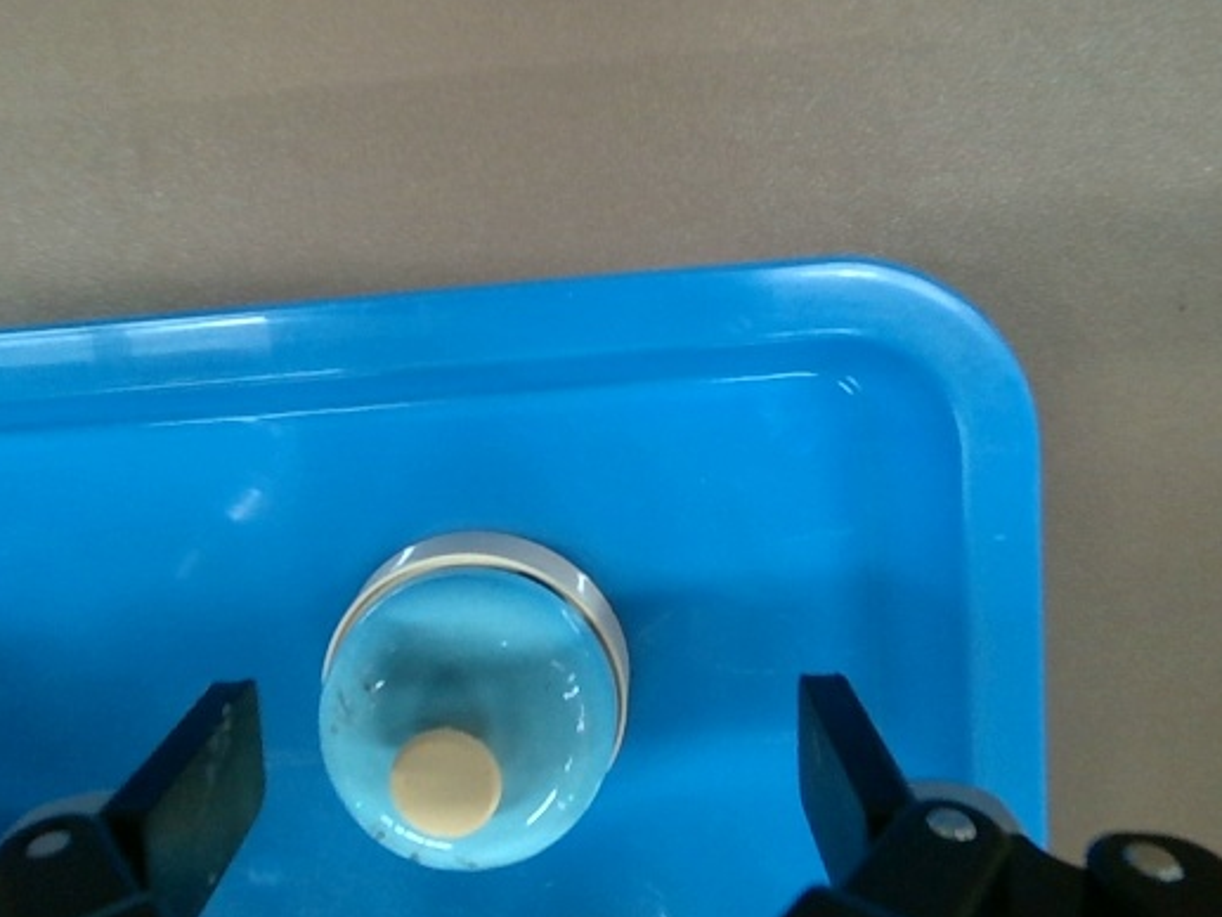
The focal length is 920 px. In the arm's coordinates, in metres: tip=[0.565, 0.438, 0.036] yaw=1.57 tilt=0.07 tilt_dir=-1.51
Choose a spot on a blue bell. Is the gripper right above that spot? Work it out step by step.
Blue bell: pixel (471, 698)
Going straight down, the gripper lands at: (530, 687)
Error right in the image ≈ -0.011 m
Error up in the image ≈ -0.001 m
Image right, in the arm's axes = (cos(yaw), sin(yaw)) = (cos(1.57), sin(1.57)) = (0.001, 1.000)
Image up, in the arm's axes = (-sin(yaw), cos(yaw)) = (-1.000, 0.001)
Move = error right × image right + error up × image up = -0.011 × (0.001, 1.000) + (-0.001) × (-1.000, 0.001) = (0.001, -0.011) m
Goal = tip + move = (0.565, 0.438) + (0.001, -0.011) = (0.566, 0.427) m
Distance to move = √(0.001² + (-0.011)²) = 0.011 m
Lined up (within 0.02 m)? 0.011 < 0.02, so yes
